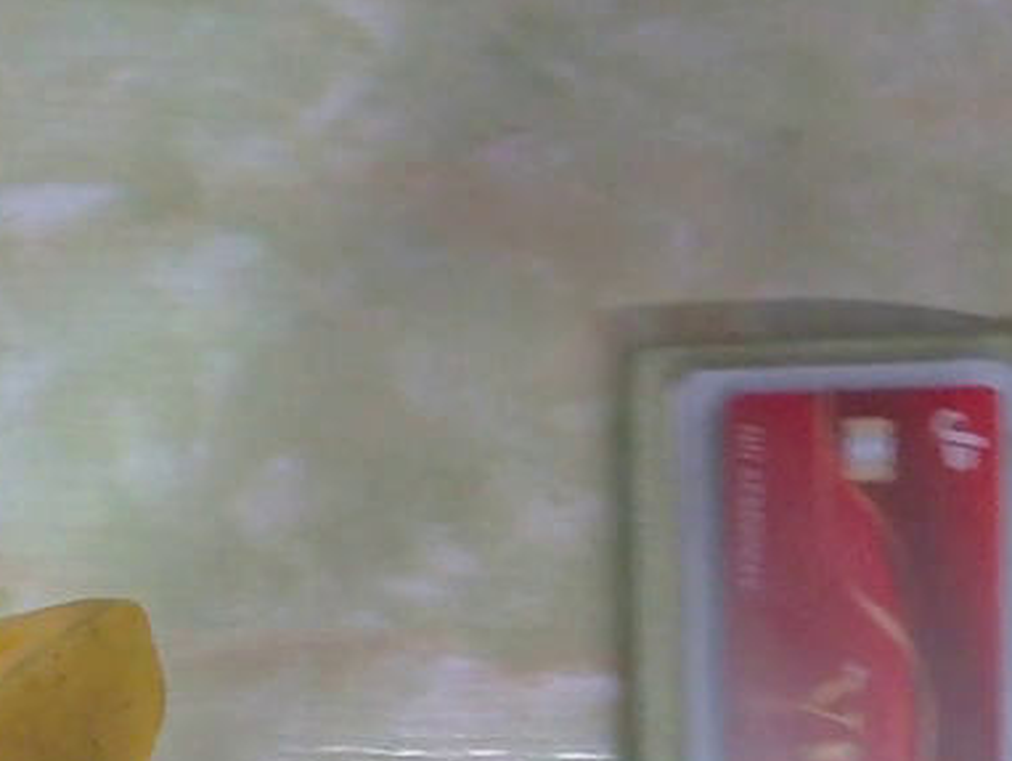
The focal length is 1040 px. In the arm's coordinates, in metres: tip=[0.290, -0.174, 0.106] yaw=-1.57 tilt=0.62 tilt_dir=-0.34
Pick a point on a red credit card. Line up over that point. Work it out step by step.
Red credit card: at (862, 494)
Spot straight below the gripper: (550, 468)
Gap right in the image ≈ 0.054 m
Gap up in the image ≈ -0.003 m
Image right, in the arm's axes = (cos(yaw), sin(yaw)) = (cos(-1.57), sin(-1.57)) = (0.001, -1.000)
Image up, in the arm's axes = (-sin(yaw), cos(yaw)) = (1.000, 0.001)
Move = gap right × image right + gap up × image up = 0.054 × (0.001, -1.000) + (-0.003) × (1.000, 0.001) = (-0.003, -0.054) m
Goal = tip + move = (0.290, -0.174) + (-0.003, -0.054) = (0.287, -0.228) m
Length of the move = √((-0.003)² + (-0.054)²) = 0.054 m
Lined up before moving (within 0.02 m)? 0.054 ≥ 0.02, so no
